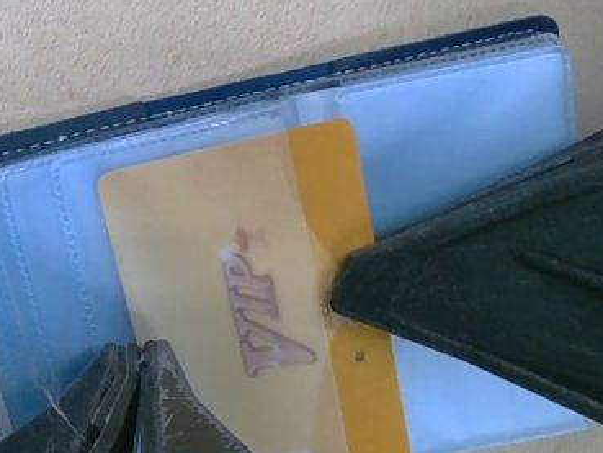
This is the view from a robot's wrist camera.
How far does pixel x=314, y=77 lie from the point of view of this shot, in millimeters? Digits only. 164
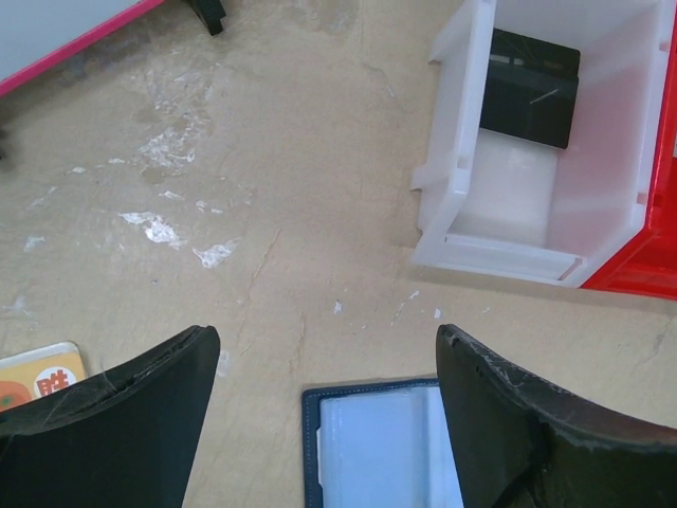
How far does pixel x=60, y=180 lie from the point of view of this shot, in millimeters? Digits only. 277
